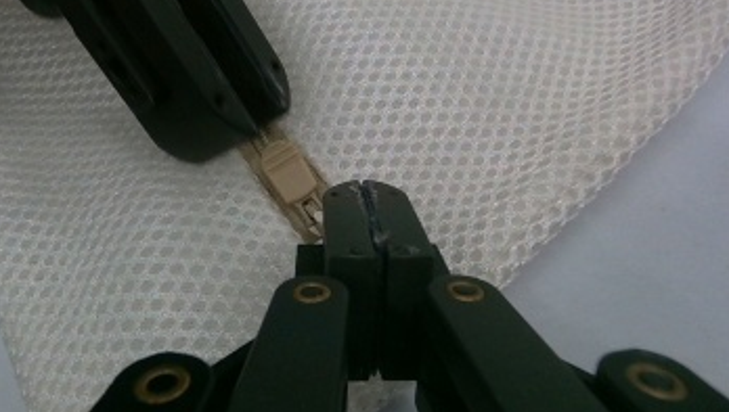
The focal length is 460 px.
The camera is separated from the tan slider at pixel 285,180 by 10 cm.
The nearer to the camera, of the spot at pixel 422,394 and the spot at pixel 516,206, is the spot at pixel 422,394.
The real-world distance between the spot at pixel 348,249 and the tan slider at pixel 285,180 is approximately 3 cm.
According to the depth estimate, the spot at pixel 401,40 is 12 cm from the camera.
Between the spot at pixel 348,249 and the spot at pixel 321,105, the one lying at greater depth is the spot at pixel 321,105.
